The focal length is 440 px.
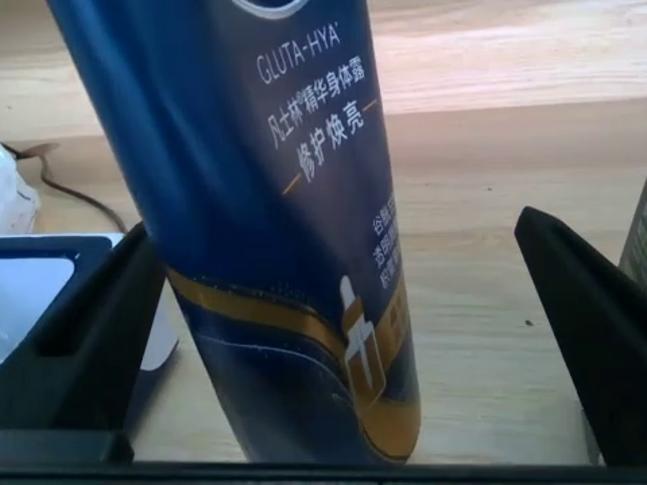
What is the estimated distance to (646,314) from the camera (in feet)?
0.270

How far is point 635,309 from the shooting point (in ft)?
0.276

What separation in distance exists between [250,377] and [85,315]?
0.034 metres

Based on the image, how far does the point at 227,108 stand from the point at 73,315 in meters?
0.051

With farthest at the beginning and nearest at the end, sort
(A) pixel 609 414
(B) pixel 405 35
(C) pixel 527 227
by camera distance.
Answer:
(B) pixel 405 35, (C) pixel 527 227, (A) pixel 609 414

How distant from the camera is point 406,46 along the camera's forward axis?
16.51 inches

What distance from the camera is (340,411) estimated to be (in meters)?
0.100

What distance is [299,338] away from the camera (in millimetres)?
86

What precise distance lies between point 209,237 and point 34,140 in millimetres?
620

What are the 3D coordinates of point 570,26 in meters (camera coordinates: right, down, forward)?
(0.221, -0.194, 0.390)

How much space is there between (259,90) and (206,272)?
31 millimetres

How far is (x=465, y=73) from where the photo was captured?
0.425 metres

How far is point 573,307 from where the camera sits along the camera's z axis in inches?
3.76

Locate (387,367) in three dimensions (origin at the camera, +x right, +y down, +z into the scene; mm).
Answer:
(16, 31, 110)

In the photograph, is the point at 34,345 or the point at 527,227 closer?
the point at 34,345

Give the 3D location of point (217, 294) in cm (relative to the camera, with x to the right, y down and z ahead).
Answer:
(-1.9, 0.9, 7.7)

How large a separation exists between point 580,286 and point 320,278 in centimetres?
5.5

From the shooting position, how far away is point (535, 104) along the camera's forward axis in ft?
1.416

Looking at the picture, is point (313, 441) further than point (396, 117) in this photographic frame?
No

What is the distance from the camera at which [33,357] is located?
73 millimetres

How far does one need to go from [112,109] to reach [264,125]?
0.022 meters

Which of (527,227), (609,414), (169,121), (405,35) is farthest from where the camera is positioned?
(405,35)
